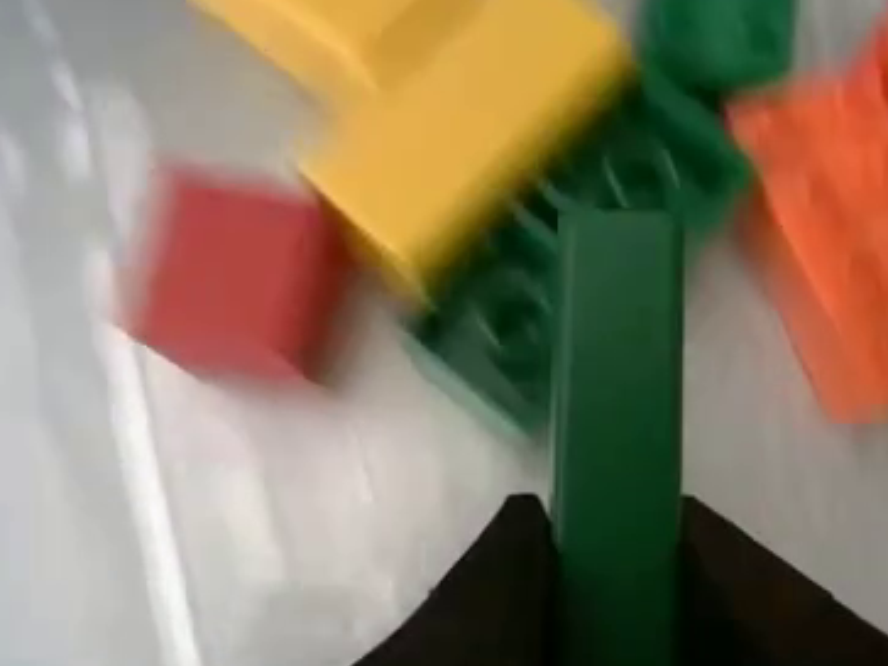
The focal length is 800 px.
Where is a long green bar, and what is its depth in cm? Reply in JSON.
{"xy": [622, 299], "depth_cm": 8.9}
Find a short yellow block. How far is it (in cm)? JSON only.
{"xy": [431, 153], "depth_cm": 13.9}
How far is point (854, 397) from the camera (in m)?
0.148
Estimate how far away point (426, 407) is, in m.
0.163
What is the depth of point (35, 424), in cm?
16.0
